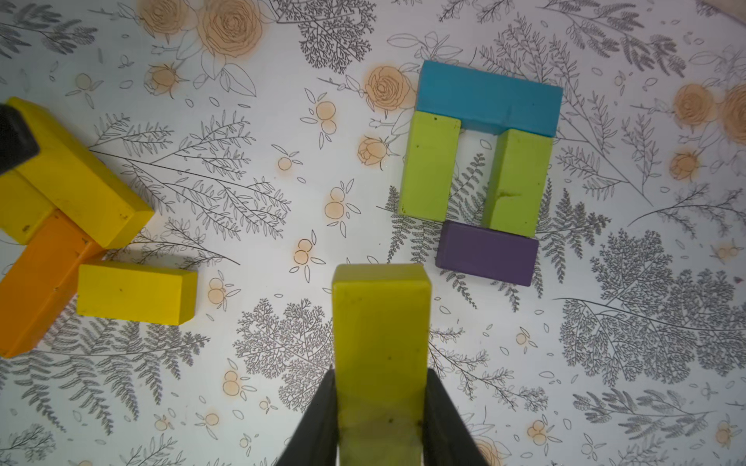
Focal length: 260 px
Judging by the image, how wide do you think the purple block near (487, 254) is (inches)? 1.1
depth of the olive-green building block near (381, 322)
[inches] 3.0
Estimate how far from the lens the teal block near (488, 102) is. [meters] 0.161
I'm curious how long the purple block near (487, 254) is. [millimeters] 63
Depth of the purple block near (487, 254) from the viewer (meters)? 0.166
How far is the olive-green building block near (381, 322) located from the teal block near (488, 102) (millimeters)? 147
